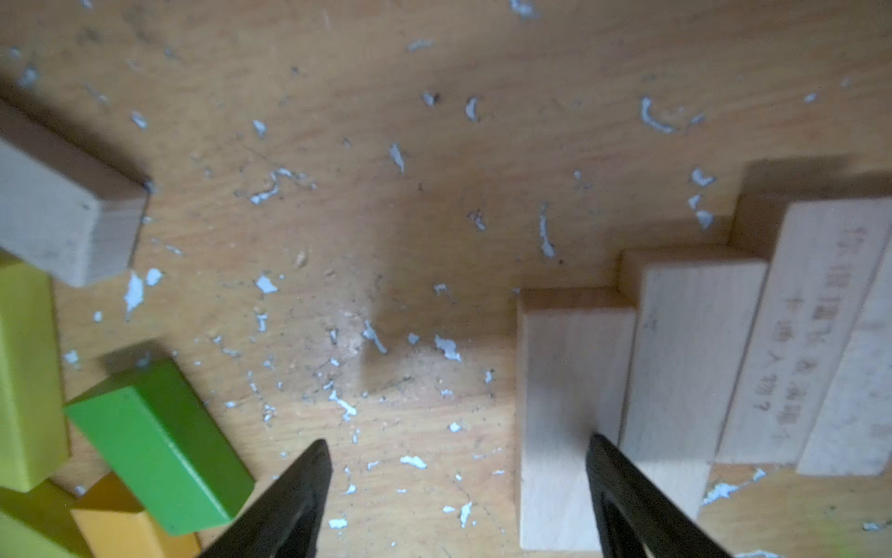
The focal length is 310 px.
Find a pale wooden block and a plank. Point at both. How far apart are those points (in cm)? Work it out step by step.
Pale wooden block: pixel (574, 324), depth ≈ 8.4 cm
Plank: pixel (692, 289), depth ≈ 7.9 cm
Offset in the image plane ≈ 2.9 cm
Depth offset = 8.4 − 7.9 = 0.5 cm
Total distance = √(offset in the image plane² + depth offset²) = √(2.9² + 0.5²) = 2.9 cm
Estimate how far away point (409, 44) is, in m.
0.074
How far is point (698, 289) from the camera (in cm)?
7.9
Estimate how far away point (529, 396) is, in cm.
9.2
